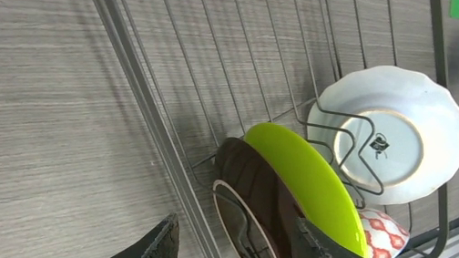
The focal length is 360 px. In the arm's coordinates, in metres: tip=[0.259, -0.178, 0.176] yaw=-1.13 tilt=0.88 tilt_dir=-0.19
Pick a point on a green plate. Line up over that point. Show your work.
Green plate: at (314, 180)
Spot straight below the gripper: (118, 167)
Offset right in the picture ~ 0.088 m
Offset up in the picture ~ -0.001 m
Picture right, in the arm's axes = (cos(yaw), sin(yaw)) = (cos(-1.13), sin(-1.13)) = (0.427, -0.904)
Picture up, in the arm's axes = (-sin(yaw), cos(yaw)) = (0.904, 0.427)
Move = offset right * picture right + offset up * picture up = 0.088 * (0.427, -0.904) + (-0.001) * (0.904, 0.427) = (0.037, -0.080) m
Target = tip + move = (0.259, -0.178) + (0.037, -0.080) = (0.296, -0.258) m
Length of the move = sqrt(0.037**2 + (-0.080)**2) = 0.088 m
Lined up before the move (within 0.02 m)? 0.088 >= 0.02, so no
